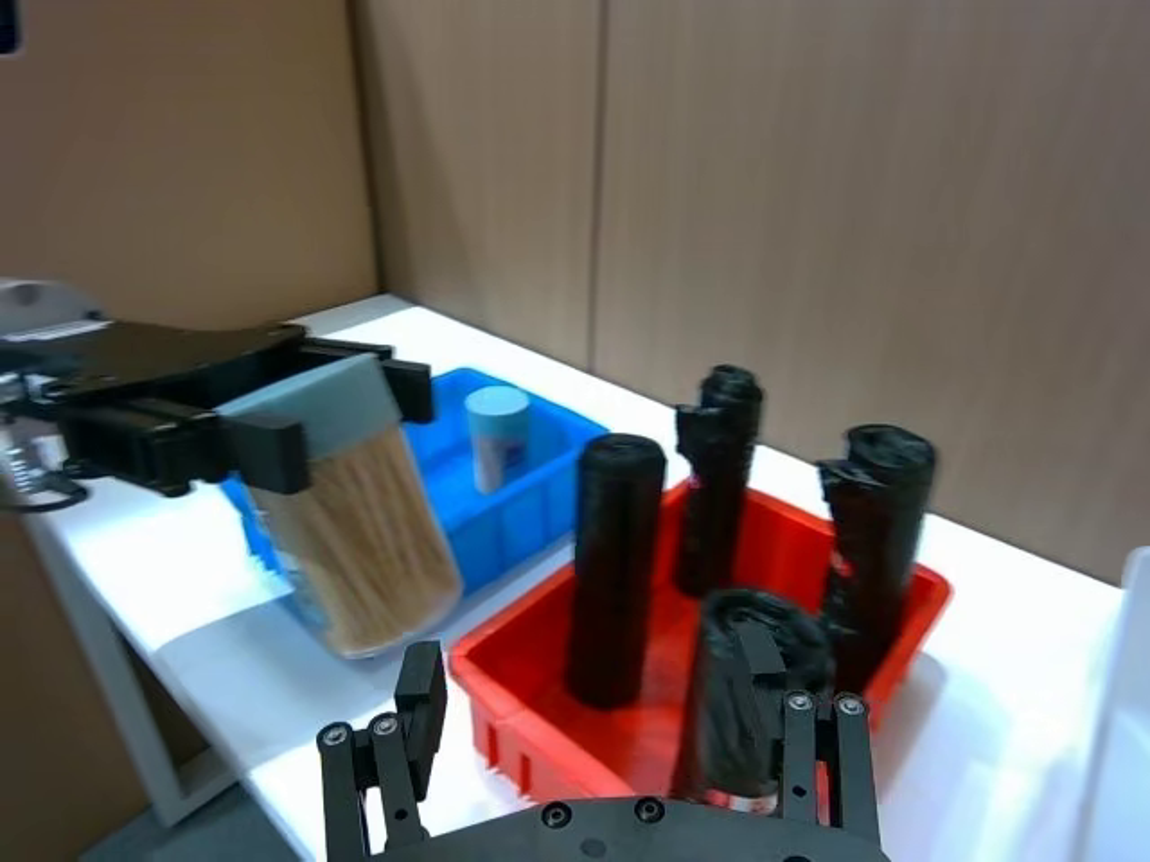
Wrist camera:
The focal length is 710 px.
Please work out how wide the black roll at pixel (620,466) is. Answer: 3.9 cm
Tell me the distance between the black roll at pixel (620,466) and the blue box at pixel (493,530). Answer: 17.0 cm
